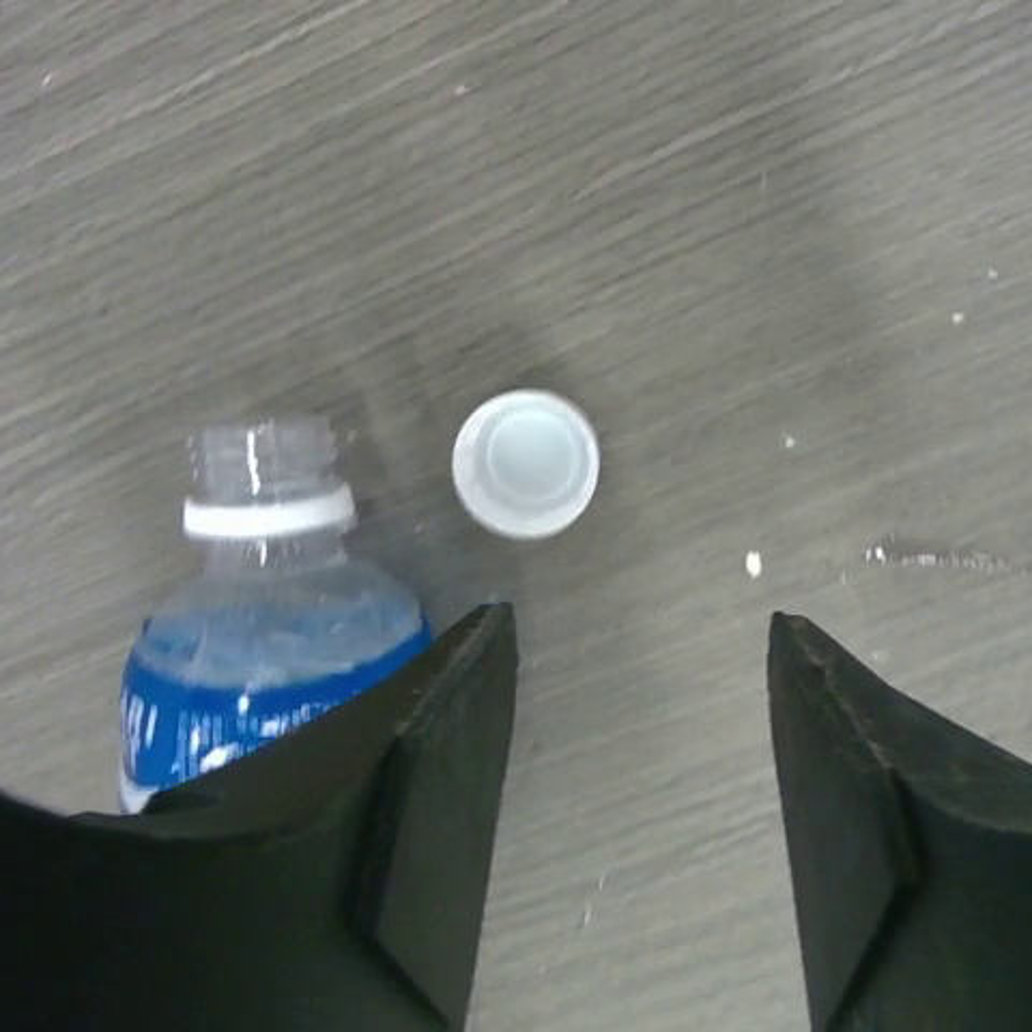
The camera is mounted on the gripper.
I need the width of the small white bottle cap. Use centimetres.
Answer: 3.1cm
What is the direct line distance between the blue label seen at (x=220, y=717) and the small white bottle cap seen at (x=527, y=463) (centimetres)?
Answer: 7.6cm
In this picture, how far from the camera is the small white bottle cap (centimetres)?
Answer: It's 19.6cm away.
